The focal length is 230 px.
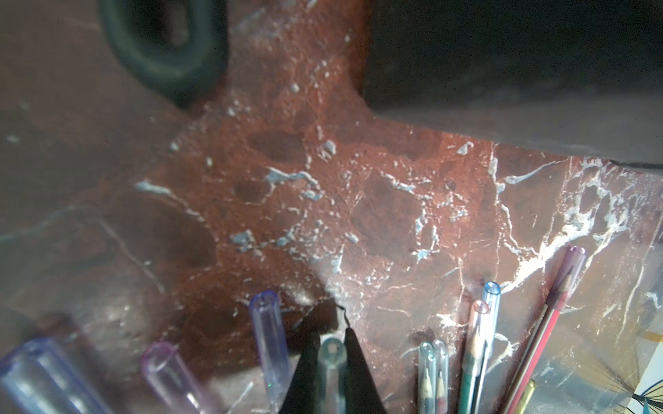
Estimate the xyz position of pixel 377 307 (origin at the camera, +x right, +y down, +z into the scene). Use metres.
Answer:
(0.022, 0.044, 0.108)

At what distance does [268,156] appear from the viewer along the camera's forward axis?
0.239ft

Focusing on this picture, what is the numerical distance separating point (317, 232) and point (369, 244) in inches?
0.96

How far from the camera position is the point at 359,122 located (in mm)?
83

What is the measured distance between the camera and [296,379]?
68 mm

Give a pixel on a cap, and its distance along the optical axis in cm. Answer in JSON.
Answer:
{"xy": [332, 359], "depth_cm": 8.3}

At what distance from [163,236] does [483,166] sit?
0.14 meters

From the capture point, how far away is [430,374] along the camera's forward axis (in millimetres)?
128

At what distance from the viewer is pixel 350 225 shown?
0.09 m

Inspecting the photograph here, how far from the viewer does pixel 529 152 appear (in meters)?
0.13

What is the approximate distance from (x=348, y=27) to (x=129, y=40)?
5.8 cm

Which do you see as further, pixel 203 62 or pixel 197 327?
pixel 197 327

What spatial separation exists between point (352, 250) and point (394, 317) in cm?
4.6

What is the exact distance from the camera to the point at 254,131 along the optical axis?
7.0 centimetres

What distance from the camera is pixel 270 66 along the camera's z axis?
0.07 meters

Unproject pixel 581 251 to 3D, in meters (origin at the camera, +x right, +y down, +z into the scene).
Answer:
(0.186, 0.031, 0.172)

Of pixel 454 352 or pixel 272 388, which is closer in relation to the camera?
pixel 272 388
